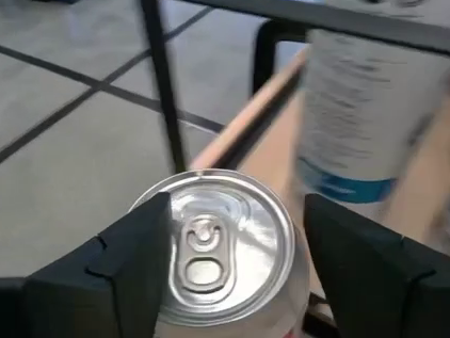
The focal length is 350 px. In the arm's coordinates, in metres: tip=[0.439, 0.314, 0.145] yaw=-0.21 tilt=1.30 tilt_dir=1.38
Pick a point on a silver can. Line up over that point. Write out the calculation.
Silver can: pixel (213, 253)
Where the gripper would land: (238, 209)
Gap right in the image ≈ -0.008 m
Gap up in the image ≈ -0.015 m
Image right, in the arm's axes = (cos(yaw), sin(yaw)) = (cos(-0.21), sin(-0.21)) = (0.978, -0.208)
Image up, in the arm's axes = (-sin(yaw), cos(yaw)) = (0.208, 0.978)
Move = gap right × image right + gap up × image up = -0.008 × (0.978, -0.208) + (-0.015) × (0.208, 0.978) = (-0.011, -0.013) m
New position = tip + move = (0.439, 0.314) + (-0.011, -0.013) = (0.428, 0.301) m
Length of the move = √((-0.011)² + (-0.013)²) = 0.017 m
Already lined up (within 0.02 m)? 0.017 < 0.02, so yes
